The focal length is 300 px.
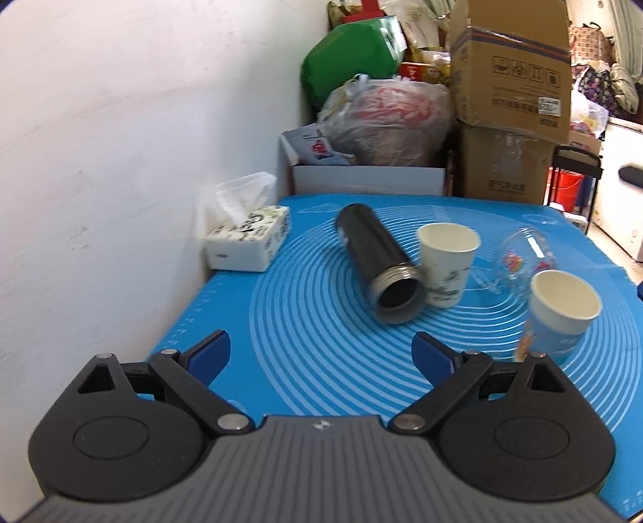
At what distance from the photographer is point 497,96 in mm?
491

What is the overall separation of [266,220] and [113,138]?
249mm

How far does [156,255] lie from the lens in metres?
0.319

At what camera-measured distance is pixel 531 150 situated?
23.06 inches

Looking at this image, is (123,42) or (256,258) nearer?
(123,42)

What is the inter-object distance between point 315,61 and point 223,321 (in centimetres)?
78.4

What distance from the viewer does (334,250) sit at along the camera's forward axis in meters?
0.455

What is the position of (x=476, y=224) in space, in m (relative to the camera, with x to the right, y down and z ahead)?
(0.292, -0.072, 0.515)

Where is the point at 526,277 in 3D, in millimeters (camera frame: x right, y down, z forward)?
(231, 16, 284)

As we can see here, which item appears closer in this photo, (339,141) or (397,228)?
(397,228)

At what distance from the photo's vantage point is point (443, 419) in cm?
6.2

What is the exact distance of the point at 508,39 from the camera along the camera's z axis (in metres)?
0.409

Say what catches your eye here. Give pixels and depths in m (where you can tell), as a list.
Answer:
- black flask (377, 262): 0.303 m
- blue mat (314, 322): 0.320 m
- tissue box (247, 241): 0.392 m
- clear glass jar (522, 262)
- white printed paper cup (446, 264): 0.287 m
- blue-and-white paper cup (560, 317): 0.170 m

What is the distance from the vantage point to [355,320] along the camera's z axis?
0.317m

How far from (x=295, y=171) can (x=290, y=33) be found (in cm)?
42.9

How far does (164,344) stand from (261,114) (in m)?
0.487

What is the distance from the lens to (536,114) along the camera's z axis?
0.475 meters

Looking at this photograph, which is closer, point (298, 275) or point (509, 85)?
point (298, 275)
